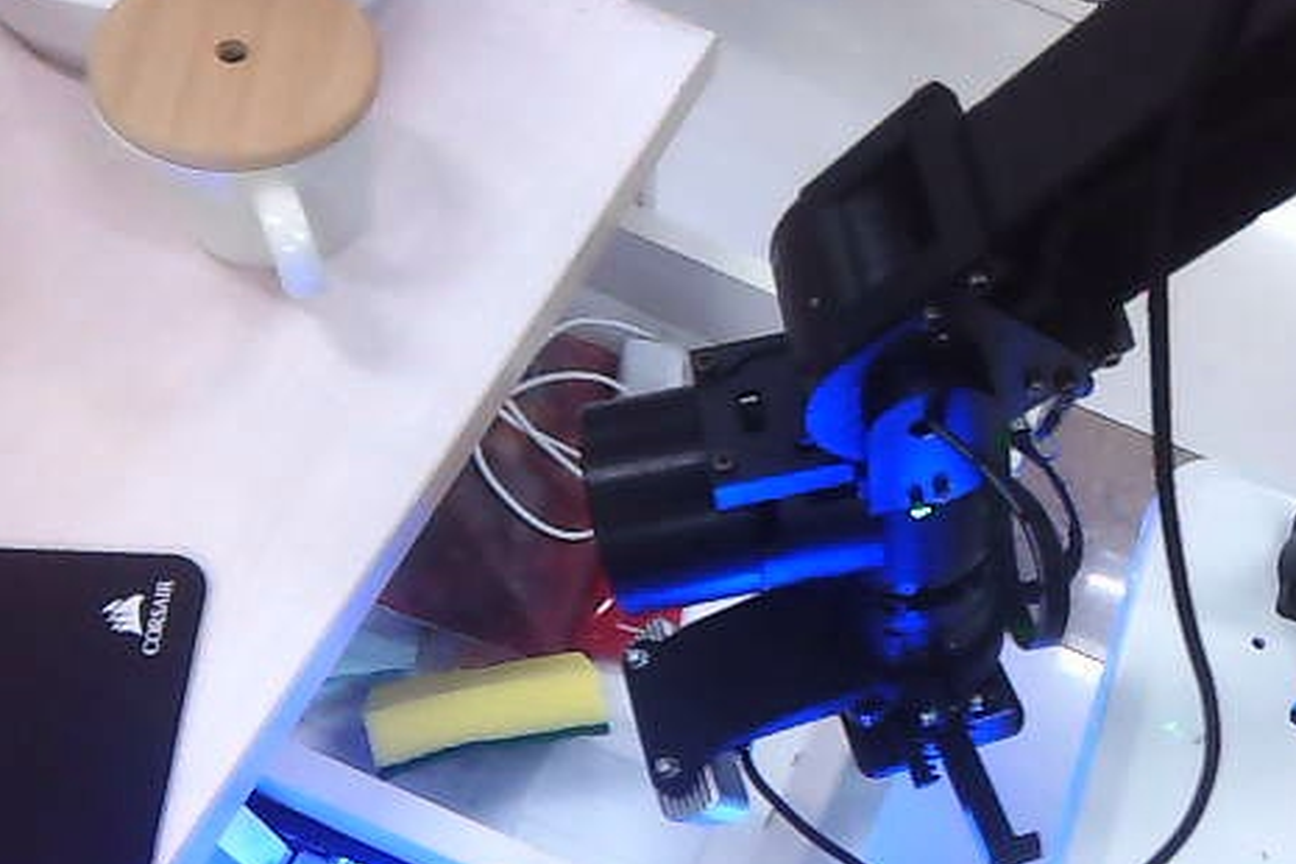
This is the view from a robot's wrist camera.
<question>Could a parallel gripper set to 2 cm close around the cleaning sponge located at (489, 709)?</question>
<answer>no</answer>
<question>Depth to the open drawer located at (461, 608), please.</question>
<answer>approx. 62.7 cm</answer>
